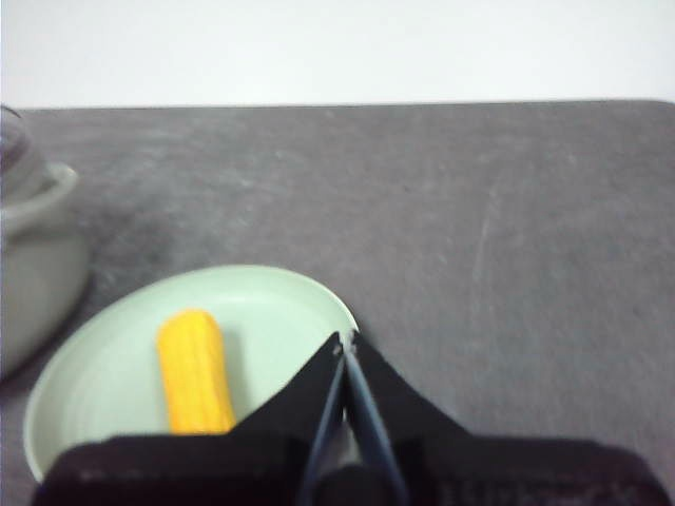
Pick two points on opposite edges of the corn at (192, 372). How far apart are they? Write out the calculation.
True size ≈ 3.6 cm
Endpoints: (162, 377), (225, 367)
Size in pixels = √((225 − 162)² + (377 − 367)²) = 64 px
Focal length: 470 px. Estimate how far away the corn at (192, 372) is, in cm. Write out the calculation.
Distance from the camera = focal length × true size / size in pixels = 470 × 3.6 / 64 = 26.4 cm
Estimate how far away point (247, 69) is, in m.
0.777
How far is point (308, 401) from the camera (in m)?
0.090
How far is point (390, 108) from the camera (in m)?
0.752
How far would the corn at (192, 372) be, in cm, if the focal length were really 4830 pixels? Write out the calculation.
Distance from the camera = focal length × true size / size in pixels = 4830 × 3.6 / 64 = 271.7 cm
